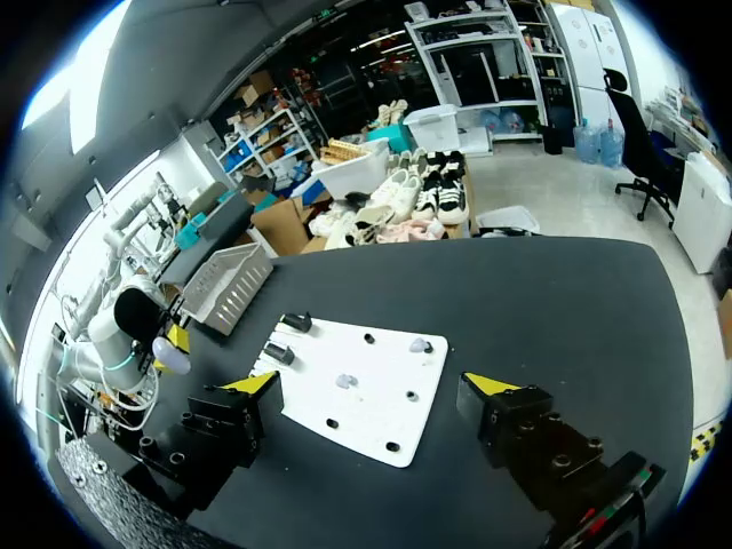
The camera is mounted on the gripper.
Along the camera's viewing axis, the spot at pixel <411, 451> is 0.202 meters out.
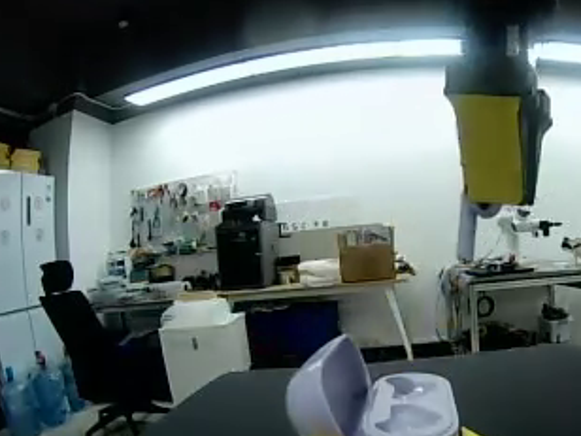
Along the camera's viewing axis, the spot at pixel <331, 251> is 3.001 meters out.
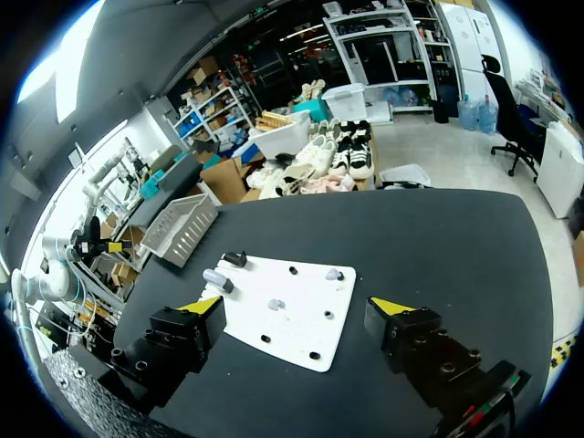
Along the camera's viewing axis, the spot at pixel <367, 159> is 0.789 meters out.
